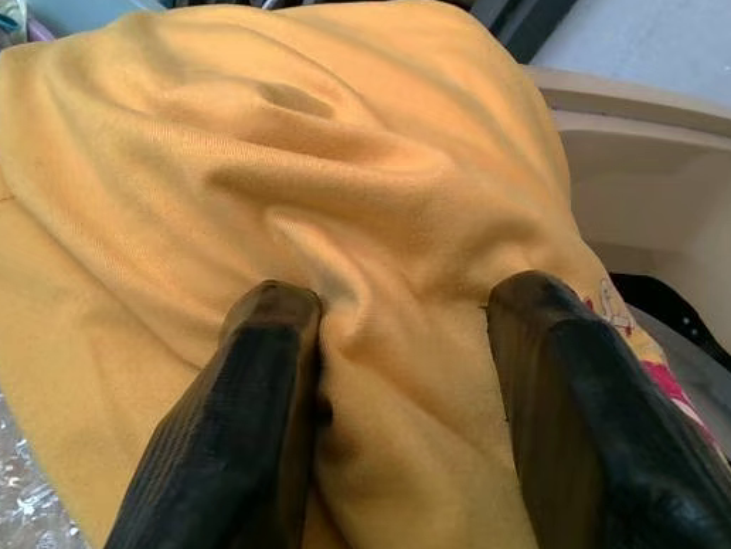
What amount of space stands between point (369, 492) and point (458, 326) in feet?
0.105

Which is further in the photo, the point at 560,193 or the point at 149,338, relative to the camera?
the point at 560,193

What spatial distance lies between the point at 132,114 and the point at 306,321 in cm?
5.9

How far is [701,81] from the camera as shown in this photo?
559mm

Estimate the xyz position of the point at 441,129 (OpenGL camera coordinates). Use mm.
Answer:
(17, 32, -126)

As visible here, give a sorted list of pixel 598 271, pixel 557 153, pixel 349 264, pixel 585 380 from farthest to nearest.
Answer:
1. pixel 557 153
2. pixel 598 271
3. pixel 349 264
4. pixel 585 380

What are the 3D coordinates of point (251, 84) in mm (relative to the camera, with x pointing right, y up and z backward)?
(-22, 37, -110)

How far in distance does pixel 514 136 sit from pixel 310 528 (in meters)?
0.100

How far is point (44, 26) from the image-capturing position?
0.498 metres

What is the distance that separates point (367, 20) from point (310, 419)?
0.123 m

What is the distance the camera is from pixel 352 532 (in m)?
0.081

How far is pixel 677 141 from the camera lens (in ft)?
0.847

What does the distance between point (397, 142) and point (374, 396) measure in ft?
0.164

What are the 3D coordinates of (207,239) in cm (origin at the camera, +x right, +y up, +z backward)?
(-2.7, 0.6, -9.9)

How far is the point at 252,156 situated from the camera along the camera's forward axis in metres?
0.096

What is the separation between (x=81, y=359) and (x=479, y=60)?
0.120 meters

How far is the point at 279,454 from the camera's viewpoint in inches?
2.42

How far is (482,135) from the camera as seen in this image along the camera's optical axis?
128 mm

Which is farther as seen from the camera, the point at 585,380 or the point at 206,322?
the point at 206,322

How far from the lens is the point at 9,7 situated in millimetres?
489

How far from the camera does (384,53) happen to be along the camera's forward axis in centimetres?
13.9

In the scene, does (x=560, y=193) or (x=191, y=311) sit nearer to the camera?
(x=191, y=311)

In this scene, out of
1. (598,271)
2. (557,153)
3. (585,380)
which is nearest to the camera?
(585,380)
